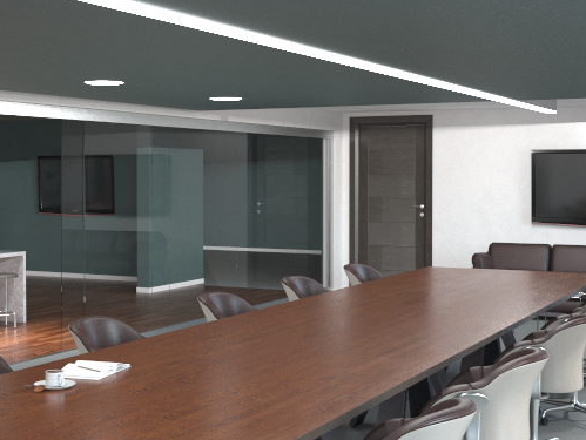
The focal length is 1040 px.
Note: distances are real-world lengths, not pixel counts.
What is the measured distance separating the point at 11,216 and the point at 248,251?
5.58m

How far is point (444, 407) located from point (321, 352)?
112 centimetres

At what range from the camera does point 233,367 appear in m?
4.04

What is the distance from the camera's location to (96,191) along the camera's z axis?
326 inches

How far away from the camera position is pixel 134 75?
6039 millimetres

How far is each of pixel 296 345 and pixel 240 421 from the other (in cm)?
142

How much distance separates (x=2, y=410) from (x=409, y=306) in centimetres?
308

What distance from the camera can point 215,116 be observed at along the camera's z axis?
9.81m

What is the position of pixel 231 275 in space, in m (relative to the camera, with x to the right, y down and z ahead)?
(-0.61, 0.55, 10.37)

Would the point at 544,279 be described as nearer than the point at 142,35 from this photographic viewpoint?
No

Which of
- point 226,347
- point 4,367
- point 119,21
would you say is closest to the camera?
point 119,21

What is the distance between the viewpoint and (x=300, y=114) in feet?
37.8

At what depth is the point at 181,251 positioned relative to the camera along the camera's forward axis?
9.49m

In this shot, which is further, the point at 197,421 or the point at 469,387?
the point at 469,387

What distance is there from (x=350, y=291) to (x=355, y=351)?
7.36 ft

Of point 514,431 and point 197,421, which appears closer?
point 197,421

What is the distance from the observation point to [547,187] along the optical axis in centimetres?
1154

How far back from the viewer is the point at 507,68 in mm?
5741

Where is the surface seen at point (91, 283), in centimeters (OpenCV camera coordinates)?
(-161, 51, 824)

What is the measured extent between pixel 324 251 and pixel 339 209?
566mm

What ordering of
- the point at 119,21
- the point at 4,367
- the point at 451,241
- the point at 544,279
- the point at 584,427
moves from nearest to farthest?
1. the point at 119,21
2. the point at 4,367
3. the point at 584,427
4. the point at 544,279
5. the point at 451,241

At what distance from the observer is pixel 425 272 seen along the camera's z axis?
7958 mm

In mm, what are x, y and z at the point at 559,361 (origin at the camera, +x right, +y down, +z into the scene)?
(1276, 680, 5088)
